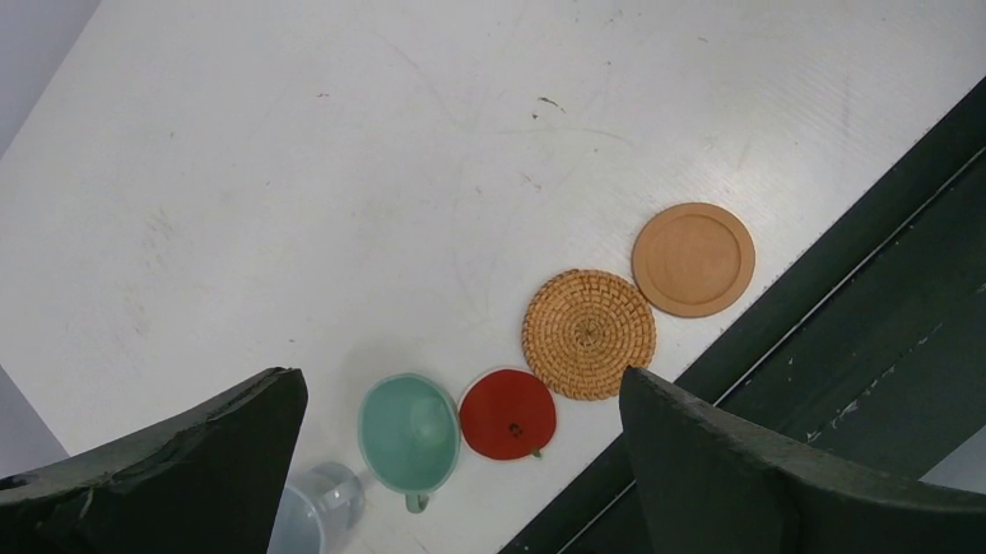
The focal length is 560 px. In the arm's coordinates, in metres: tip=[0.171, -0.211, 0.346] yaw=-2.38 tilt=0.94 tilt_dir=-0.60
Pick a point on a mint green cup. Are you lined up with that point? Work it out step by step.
Mint green cup: pixel (409, 423)
Going straight down, the gripper lands at: (569, 346)
Gap right in the picture: about -0.140 m
Gap up in the picture: about -0.070 m
Picture right, in the arm's axes = (cos(yaw), sin(yaw)) = (cos(-2.38), sin(-2.38)) = (-0.724, -0.690)
Picture up, in the arm's axes = (-sin(yaw), cos(yaw)) = (0.690, -0.724)
Move = gap right * picture right + gap up * picture up = -0.140 * (-0.724, -0.690) + (-0.070) * (0.690, -0.724) = (0.053, 0.147) m
New position = tip + move = (0.171, -0.211) + (0.053, 0.147) = (0.224, -0.064) m
Length of the move = sqrt(0.053^2 + 0.147^2) = 0.156 m
Lined up (within 0.02 m)? 0.156 >= 0.02, so no
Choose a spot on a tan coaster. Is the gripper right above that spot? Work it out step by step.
Tan coaster: pixel (589, 324)
Going straight down, the gripper lands at: (569, 346)
Gap right in the picture: about 0.017 m
Gap up in the picture: about 0.019 m
Picture right, in the arm's axes = (cos(yaw), sin(yaw)) = (cos(-2.38), sin(-2.38)) = (-0.724, -0.690)
Picture up, in the arm's axes = (-sin(yaw), cos(yaw)) = (0.690, -0.724)
Move = gap right * picture right + gap up * picture up = 0.017 * (-0.724, -0.690) + 0.019 * (0.690, -0.724) = (0.001, -0.025) m
New position = tip + move = (0.171, -0.211) + (0.001, -0.025) = (0.172, -0.236) m
Length of the move = sqrt(0.001^2 + (-0.025)^2) = 0.025 m
Lined up (within 0.02 m)? 0.025 >= 0.02, so no
